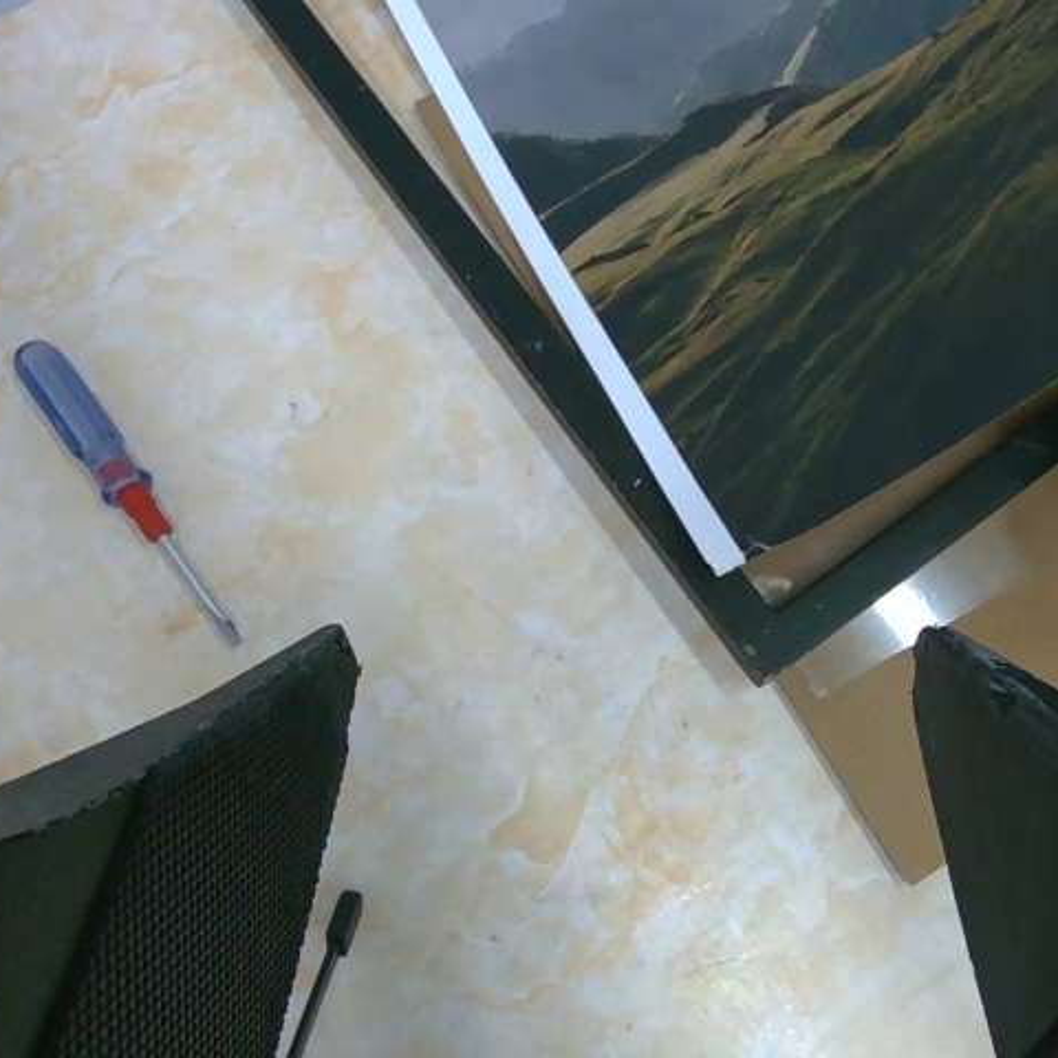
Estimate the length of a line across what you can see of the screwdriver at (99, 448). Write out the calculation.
Real span ≈ 15.8 cm
Edge pixels: (25, 343), (237, 642)
Span in the image = √((237 - 25)² + (642 - 343)²) = 367 px
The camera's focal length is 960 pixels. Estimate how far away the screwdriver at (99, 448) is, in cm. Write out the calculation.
Distance = focal length × real span / span in the image = 960 × 15.8 / 367 = 41.3 cm
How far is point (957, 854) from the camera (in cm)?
12.9
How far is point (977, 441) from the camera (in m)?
0.395
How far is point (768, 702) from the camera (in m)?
0.389
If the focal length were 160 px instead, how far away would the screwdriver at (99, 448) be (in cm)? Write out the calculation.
Distance = focal length × real span / span in the image = 160 × 15.8 / 367 = 6.9 cm
